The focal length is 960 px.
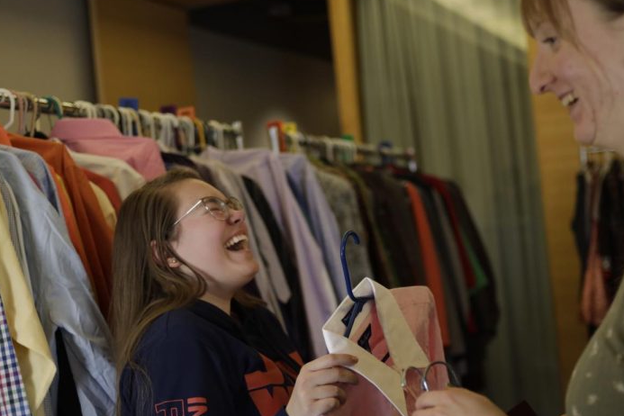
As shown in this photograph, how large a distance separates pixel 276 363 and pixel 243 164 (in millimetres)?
1371

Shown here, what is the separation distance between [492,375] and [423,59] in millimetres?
1752

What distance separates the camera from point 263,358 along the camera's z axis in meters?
1.80

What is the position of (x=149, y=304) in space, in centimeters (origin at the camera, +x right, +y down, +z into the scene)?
(-31, 19, 184)

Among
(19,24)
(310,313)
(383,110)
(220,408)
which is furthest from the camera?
(383,110)

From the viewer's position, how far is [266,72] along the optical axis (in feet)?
24.9

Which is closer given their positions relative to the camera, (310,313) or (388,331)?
(388,331)

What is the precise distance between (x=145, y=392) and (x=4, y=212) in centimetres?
53

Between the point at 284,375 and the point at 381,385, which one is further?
the point at 284,375

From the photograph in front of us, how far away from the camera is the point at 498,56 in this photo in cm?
510

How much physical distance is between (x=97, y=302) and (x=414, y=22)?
11.5ft

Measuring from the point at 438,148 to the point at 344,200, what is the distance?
1.85m

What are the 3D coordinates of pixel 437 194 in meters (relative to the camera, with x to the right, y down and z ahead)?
(0.56, -0.06, 4.29)

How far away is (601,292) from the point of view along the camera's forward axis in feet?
13.7

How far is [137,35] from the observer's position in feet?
16.8

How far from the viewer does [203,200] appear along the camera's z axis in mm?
2009

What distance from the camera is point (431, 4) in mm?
5259

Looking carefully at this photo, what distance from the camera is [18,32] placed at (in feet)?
14.7

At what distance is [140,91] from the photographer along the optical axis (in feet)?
16.7

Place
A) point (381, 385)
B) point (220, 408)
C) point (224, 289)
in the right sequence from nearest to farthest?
1. point (381, 385)
2. point (220, 408)
3. point (224, 289)

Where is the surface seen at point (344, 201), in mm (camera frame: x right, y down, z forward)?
(119, -24, 3497)

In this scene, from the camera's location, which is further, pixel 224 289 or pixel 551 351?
pixel 551 351

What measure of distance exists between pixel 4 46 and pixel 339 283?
6.92ft
